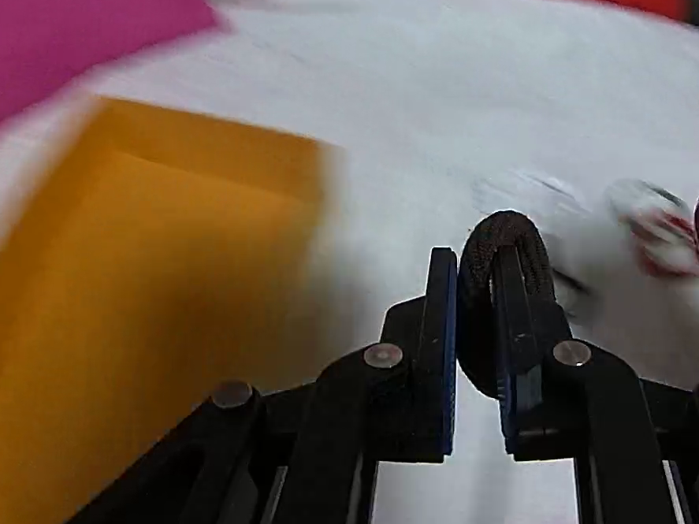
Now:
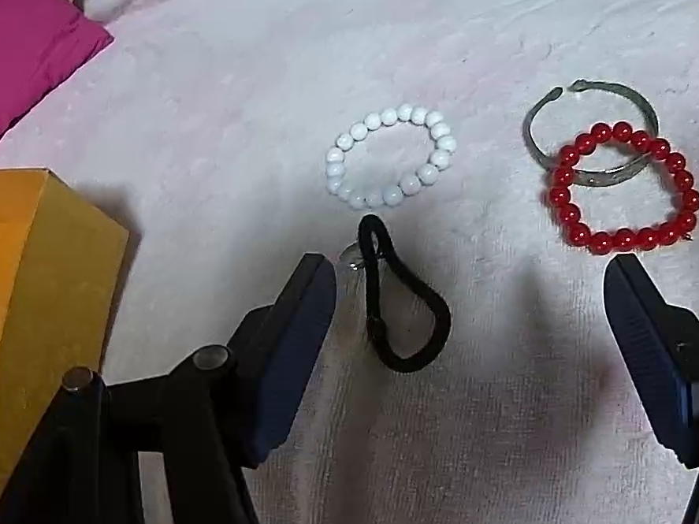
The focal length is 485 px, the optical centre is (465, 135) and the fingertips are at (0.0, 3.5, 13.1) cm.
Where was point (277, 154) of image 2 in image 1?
[428, 177]
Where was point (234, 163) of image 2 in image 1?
[391, 174]
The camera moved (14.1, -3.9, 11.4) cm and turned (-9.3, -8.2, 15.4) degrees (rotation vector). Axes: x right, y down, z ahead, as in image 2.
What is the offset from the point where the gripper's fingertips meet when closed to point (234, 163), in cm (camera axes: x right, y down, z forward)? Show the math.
Same point in image 1: (391, 174)
Lens distortion: too large to triangulate
Estimated depth ≈ 24.8 cm
Right of the camera ≈ -12.9 cm
Down from the camera ≈ 1.6 cm
Offset = (right, down, depth) − fingertips = (-12.9, 1.6, 24.8) − (0.0, 3.5, 13.1) = (-12.9, -1.9, 11.7) cm
Between the fingers? no
